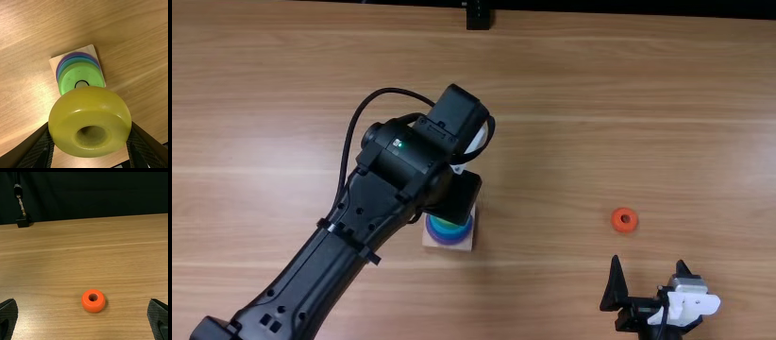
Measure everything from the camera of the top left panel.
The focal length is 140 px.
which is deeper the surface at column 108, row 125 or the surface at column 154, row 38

The surface at column 154, row 38

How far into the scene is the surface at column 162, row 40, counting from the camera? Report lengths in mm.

267 mm

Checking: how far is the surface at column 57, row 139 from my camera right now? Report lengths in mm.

77 mm

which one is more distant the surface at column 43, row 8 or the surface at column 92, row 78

The surface at column 43, row 8

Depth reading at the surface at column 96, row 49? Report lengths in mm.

262 mm

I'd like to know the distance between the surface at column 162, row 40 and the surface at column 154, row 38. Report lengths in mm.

18 mm

